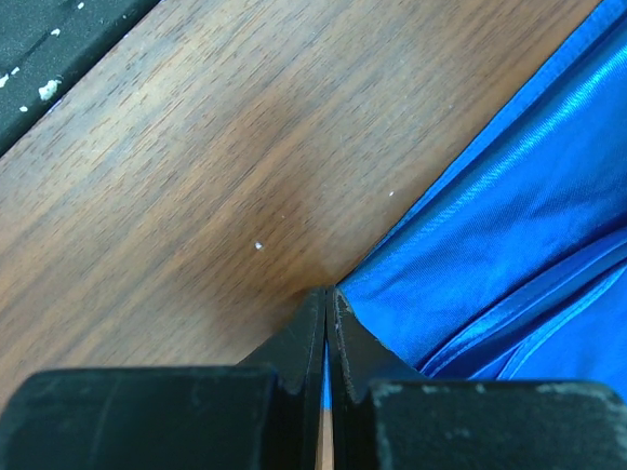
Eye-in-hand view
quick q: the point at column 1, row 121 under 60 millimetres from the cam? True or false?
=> False.
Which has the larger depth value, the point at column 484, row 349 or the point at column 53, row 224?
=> The point at column 484, row 349.
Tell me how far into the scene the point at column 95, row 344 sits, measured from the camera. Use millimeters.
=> Approximately 144 millimetres.
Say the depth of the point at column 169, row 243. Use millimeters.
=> Approximately 139 millimetres.
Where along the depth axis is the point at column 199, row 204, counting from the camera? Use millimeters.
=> Approximately 137 millimetres.
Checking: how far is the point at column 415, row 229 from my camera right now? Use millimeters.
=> Approximately 149 millimetres.
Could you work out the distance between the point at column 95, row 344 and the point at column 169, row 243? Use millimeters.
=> Approximately 43 millimetres.
